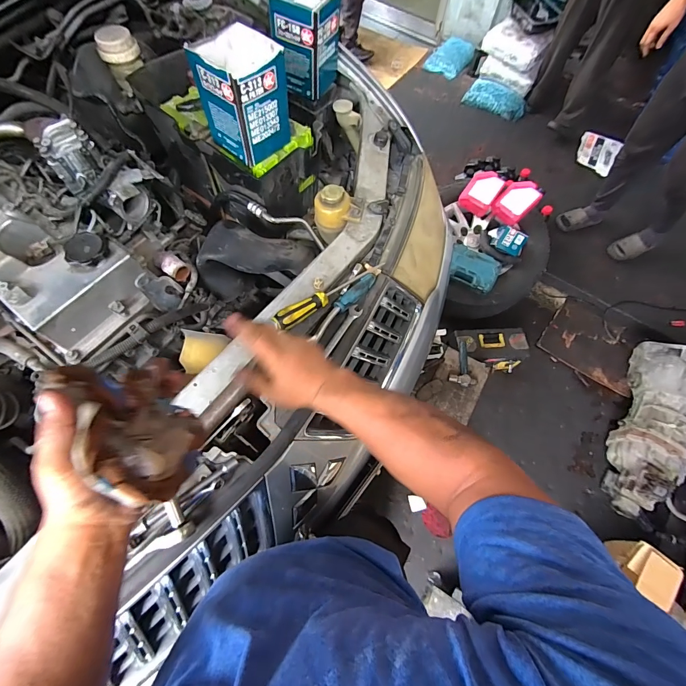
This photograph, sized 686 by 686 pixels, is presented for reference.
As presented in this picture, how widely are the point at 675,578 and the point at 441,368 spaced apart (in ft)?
3.505

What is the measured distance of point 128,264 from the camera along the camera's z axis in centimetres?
58.0

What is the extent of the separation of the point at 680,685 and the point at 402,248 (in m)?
0.653

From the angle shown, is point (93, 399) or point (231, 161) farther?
point (231, 161)

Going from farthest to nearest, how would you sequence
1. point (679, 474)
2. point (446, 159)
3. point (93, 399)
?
1. point (446, 159)
2. point (679, 474)
3. point (93, 399)

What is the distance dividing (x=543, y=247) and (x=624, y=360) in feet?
2.453

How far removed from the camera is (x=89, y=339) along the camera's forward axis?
0.593 m

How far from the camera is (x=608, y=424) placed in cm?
164.3

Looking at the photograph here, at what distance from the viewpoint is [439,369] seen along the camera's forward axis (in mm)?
1439

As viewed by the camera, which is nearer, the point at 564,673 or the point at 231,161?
the point at 564,673

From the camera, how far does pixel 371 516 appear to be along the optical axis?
2.590 feet

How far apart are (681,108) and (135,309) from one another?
209.5 centimetres

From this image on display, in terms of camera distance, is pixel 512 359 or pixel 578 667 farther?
pixel 512 359

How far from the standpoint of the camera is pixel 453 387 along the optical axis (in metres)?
1.415

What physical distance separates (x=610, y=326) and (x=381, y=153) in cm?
179.9

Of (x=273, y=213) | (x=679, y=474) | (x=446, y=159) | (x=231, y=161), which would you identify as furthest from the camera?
(x=446, y=159)

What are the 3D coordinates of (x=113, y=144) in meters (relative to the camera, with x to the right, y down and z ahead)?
(-0.514, -0.445, 0.765)

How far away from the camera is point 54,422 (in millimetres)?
257

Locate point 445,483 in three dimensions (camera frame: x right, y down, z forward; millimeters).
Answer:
(103, 142, 346)

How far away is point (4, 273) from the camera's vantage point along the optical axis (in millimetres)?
531

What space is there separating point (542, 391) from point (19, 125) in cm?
212.7

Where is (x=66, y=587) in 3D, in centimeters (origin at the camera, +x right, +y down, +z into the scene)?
(-21.4, 18.9, 26.5)

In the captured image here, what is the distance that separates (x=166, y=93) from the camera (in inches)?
28.29
